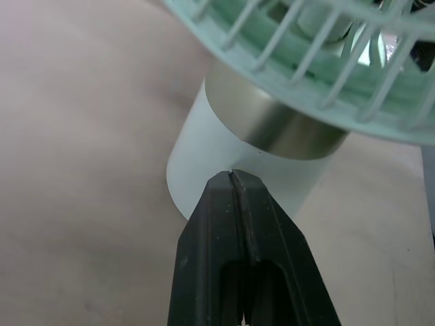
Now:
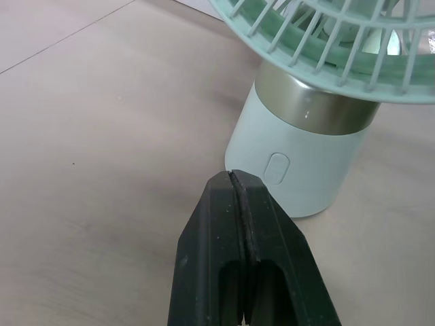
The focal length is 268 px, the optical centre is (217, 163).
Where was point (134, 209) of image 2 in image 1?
[25, 233]
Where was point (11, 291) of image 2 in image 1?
out of view
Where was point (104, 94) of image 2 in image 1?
[10, 69]
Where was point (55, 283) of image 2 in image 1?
out of view
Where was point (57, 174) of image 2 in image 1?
out of view
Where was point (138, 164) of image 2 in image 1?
[43, 168]
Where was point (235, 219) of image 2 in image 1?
on the gripper
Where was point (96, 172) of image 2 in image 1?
out of view
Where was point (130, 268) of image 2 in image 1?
out of view
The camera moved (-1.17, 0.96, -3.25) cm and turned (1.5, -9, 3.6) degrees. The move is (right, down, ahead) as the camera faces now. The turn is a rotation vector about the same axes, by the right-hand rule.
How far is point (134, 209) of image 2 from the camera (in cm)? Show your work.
Same point in image 1: (25, 233)
Lens distortion: small
Corrected for the turn = (25, 233) rotated by (-1.5, 9, -3.6) degrees = (86, 244)
Shift in x = 86 - 134 = -48 px
Pixels from centre = 86 - 217 = -131 px
Depth = (focal length · move right - pixels from centre · move ahead) / shift = (268 · (-1.17) - (-131) · (-3.25)) / (-48) = (-313.56 - 425.75) / (-48) = -739.31 / (-48) = 15.4 cm
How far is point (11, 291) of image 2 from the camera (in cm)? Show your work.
Same point in image 1: out of view, so can't triangulate
Depth ≈ 11.8 cm
